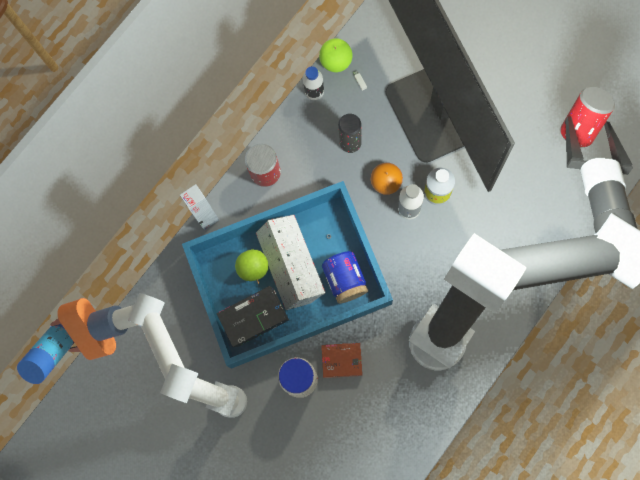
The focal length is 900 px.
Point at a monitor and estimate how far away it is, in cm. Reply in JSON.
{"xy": [447, 94], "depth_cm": 196.6}
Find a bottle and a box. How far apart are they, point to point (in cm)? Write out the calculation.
Bottle: at (439, 186), depth ≈ 203.1 cm
Box: at (252, 316), depth ≈ 197.4 cm
Difference in the image plane ≈ 50.8 cm
Depth difference = 203.1 - 197.4 = 5.7 cm
Straight-line distance = √(difference in the image plane² + depth difference²) = √(50.8² + 5.7²) = 51.1 cm
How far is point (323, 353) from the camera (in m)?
2.043
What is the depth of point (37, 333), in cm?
274.1
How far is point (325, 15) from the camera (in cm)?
293.1
